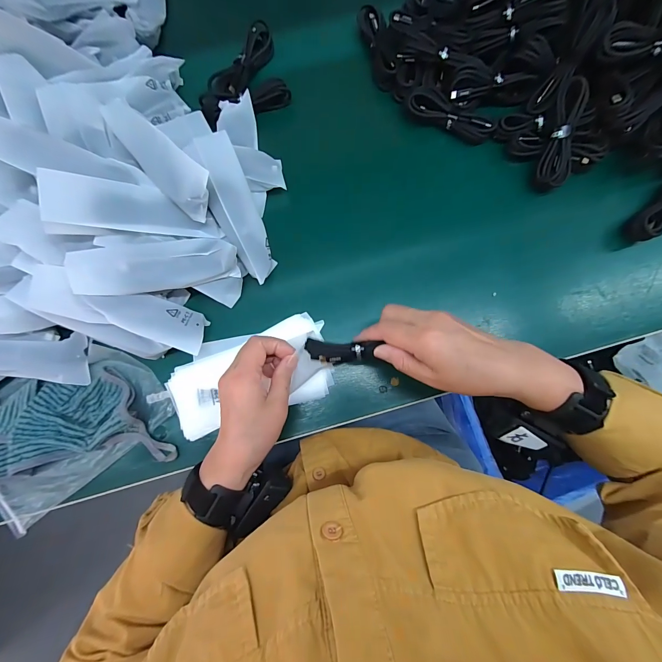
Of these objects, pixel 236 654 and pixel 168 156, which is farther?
pixel 168 156

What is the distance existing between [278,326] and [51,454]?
0.274 meters

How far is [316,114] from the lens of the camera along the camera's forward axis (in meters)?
0.429

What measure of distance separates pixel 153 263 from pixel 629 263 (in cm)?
54.6

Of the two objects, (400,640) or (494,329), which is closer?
(400,640)

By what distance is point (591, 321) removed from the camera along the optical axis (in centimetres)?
37.6

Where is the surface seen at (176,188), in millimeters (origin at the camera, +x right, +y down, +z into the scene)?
(-159, -147, 331)

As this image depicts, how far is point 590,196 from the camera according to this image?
410mm

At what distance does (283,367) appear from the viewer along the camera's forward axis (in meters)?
0.317

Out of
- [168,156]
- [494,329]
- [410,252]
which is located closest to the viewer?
[168,156]

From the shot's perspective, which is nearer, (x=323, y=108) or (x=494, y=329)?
(x=494, y=329)

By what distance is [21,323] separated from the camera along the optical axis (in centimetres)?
33.2

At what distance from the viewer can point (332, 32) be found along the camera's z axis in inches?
17.90

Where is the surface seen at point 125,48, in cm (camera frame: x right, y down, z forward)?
(-25.2, -34.6, 39.4)

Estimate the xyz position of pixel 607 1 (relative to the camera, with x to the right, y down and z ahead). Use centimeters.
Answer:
(29.0, -34.5, 33.7)

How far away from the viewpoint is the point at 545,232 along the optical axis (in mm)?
395

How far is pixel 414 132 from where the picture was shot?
0.416m

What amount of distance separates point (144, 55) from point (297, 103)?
0.632 ft

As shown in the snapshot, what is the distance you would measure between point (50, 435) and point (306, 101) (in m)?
0.501

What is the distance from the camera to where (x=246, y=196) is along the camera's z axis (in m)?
0.360

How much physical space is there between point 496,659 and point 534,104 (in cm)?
52.0

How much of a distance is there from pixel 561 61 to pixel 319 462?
0.539 metres

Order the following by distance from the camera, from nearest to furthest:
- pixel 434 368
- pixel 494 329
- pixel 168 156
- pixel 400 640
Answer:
pixel 400 640
pixel 434 368
pixel 168 156
pixel 494 329
